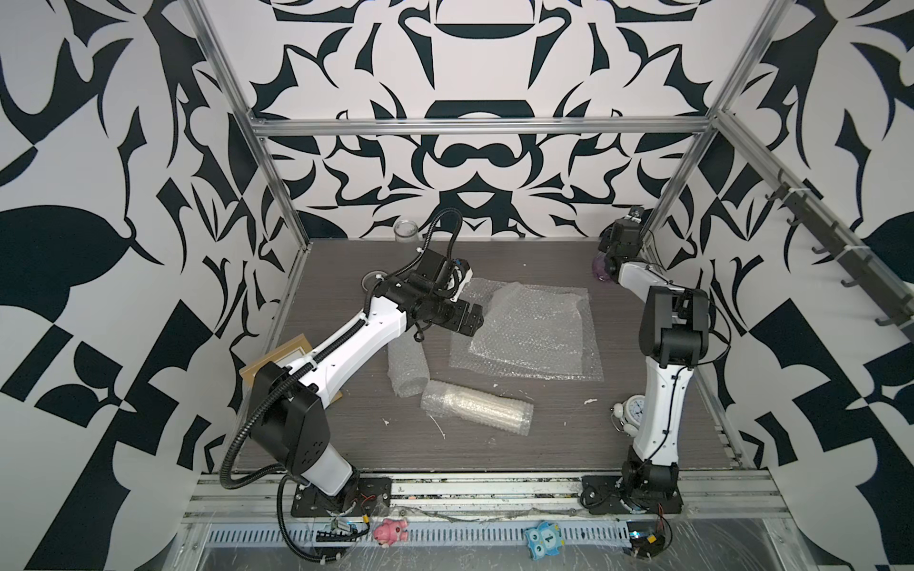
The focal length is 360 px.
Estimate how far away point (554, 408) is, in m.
0.88
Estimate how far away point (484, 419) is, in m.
0.81
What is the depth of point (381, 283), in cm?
60.8
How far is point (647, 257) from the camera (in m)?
1.25
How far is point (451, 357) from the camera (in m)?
0.94
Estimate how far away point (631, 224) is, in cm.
84.3
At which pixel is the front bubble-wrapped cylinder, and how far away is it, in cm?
(444, 400), 83.2 cm
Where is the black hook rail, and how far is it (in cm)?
(805, 212), 65.5 cm
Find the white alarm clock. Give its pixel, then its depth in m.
(621, 412), 0.833 m
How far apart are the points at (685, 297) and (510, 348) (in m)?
0.44
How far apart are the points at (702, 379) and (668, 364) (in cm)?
47.0
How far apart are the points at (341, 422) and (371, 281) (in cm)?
41.3
